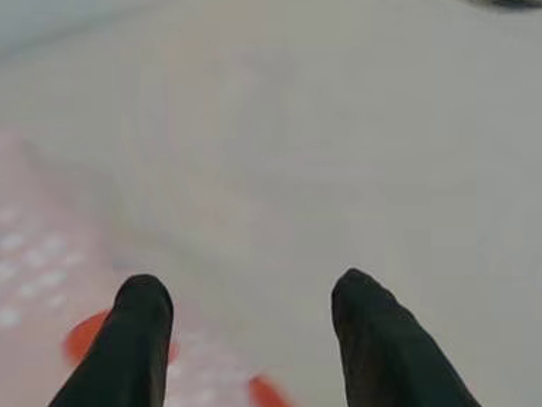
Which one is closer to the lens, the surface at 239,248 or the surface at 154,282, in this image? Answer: the surface at 154,282
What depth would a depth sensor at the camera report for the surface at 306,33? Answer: 90.5 cm
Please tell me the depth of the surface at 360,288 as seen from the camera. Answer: 10.1 cm
